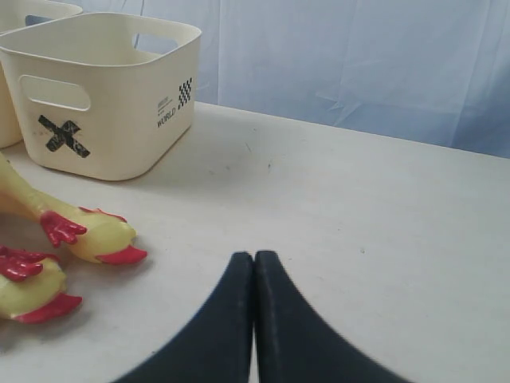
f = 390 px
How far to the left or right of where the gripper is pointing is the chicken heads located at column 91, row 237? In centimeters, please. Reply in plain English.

To line the gripper up with the chicken heads located at column 91, row 237, it needs to move 13.2 cm left.

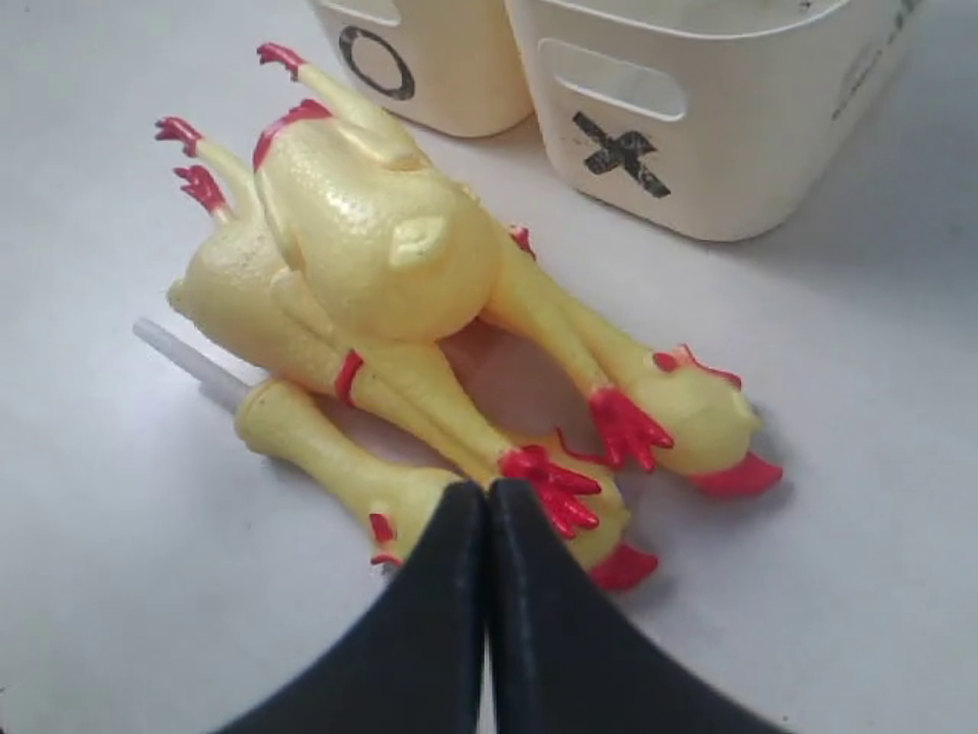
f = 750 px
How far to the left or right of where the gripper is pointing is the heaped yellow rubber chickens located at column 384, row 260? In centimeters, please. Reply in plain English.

To line the gripper up with the heaped yellow rubber chickens located at column 384, row 260, it needs to move 3.7 cm left.

